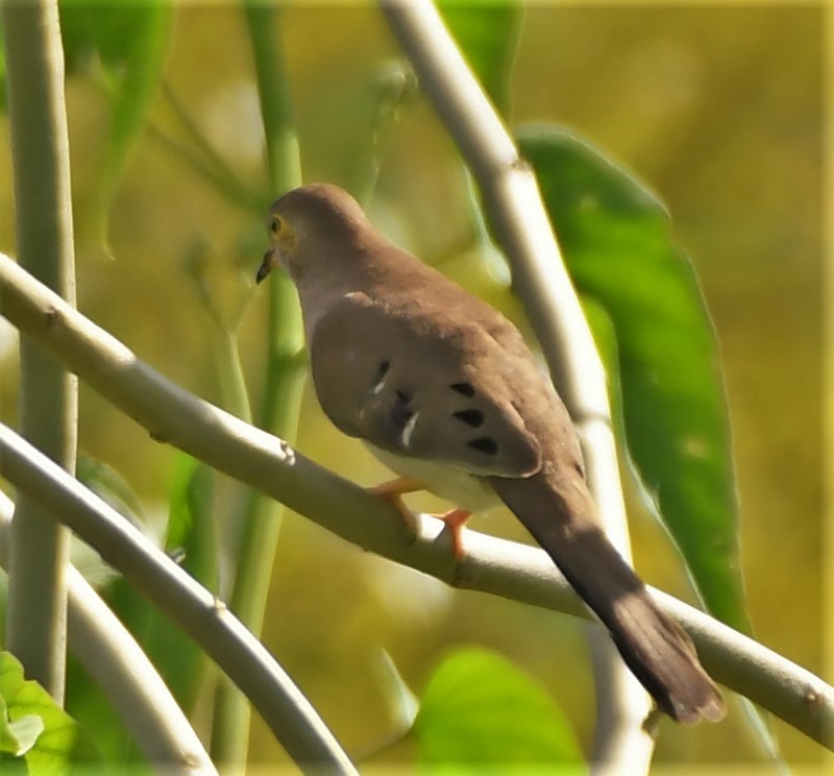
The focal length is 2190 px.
| length estimate for the large green leaf at pixel [652, 352] | 0.127 meters |
| grip width for the bird at pixel [464, 417] | 0.047 meters |
| real distance the large green leaf at pixel [652, 352] to the bird at pixel [464, 417] | 0.065 meters |
| the bird at pixel [464, 417] len | 0.155 meters |
